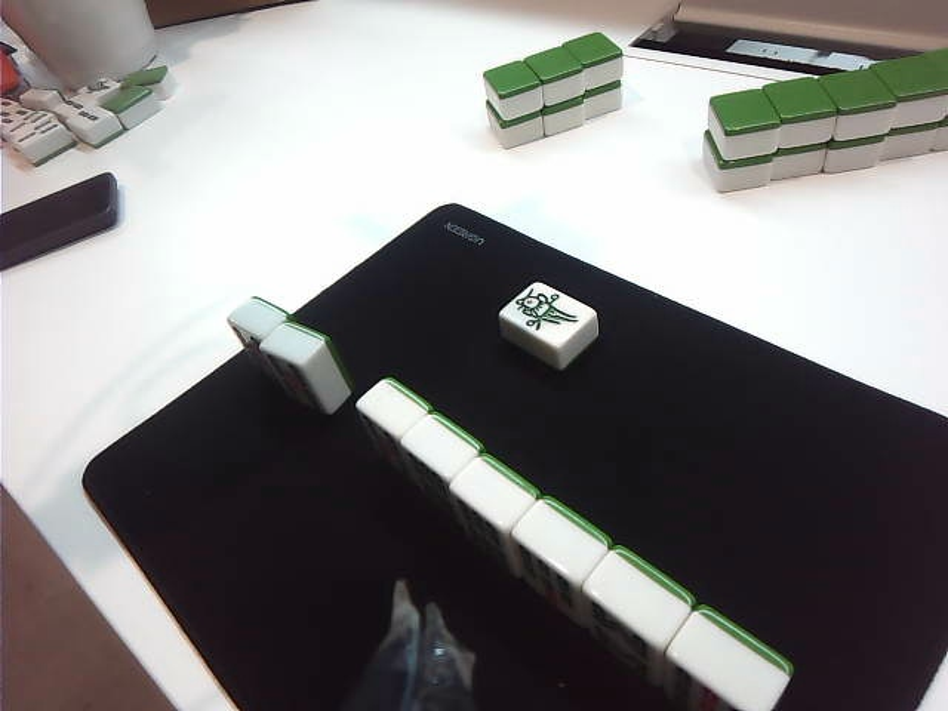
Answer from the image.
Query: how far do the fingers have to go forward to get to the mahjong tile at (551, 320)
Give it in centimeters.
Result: 24.6
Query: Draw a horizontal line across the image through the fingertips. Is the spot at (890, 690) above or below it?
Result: below
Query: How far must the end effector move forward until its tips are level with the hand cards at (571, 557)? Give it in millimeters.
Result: 104
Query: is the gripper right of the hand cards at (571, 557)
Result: nope
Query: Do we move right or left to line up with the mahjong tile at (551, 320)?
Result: right
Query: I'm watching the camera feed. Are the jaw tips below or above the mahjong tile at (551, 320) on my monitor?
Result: below
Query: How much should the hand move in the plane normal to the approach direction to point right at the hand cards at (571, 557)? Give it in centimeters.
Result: right: 3.8, down: 10.4
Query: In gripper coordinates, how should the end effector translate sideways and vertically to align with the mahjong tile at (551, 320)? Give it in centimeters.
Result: right: 4.0, down: 8.6
